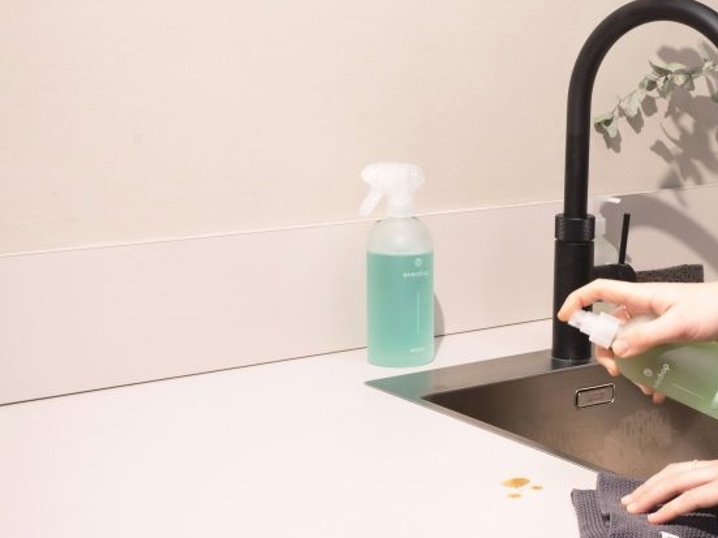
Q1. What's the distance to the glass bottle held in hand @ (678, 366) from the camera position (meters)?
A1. 1.76 metres

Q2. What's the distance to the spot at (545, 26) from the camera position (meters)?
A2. 2.29 metres

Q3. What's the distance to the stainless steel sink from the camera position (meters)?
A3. 2.20 metres

